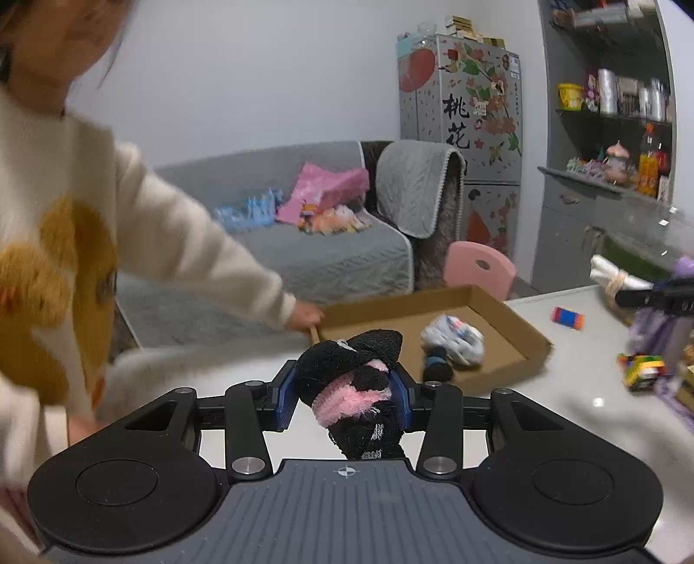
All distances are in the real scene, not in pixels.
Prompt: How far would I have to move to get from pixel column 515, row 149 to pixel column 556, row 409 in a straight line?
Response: They're about 138 cm apart.

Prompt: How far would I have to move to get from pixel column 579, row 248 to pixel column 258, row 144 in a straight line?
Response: They're about 159 cm apart.

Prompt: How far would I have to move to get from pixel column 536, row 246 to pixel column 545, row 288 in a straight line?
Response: They're about 21 cm apart.

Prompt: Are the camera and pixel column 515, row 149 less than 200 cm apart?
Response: Yep

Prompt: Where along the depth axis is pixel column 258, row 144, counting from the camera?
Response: About 148 cm from the camera.

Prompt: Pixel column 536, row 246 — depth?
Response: Looks like 136 cm.

